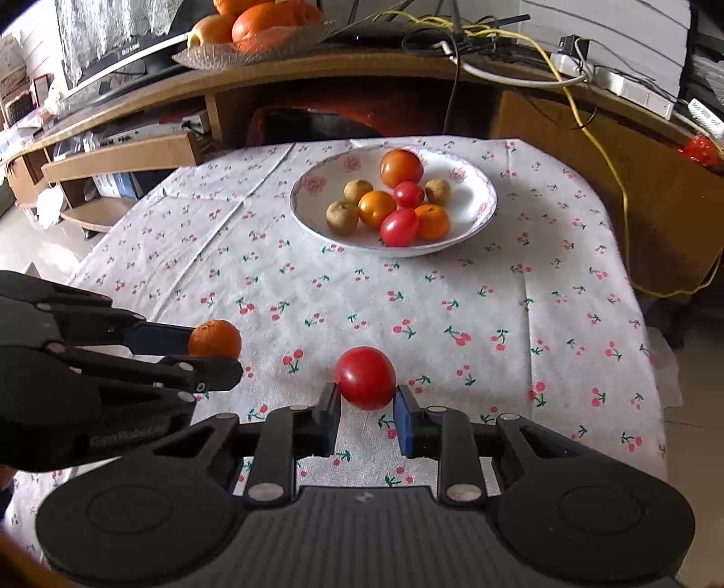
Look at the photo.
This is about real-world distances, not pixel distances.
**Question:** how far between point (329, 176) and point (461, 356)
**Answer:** ~225 mm

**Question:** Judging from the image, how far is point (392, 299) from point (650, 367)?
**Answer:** ~209 mm

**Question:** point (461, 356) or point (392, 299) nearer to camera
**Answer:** point (461, 356)

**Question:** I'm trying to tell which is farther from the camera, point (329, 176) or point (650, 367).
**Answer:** point (329, 176)

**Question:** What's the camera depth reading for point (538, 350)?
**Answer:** ~207 mm

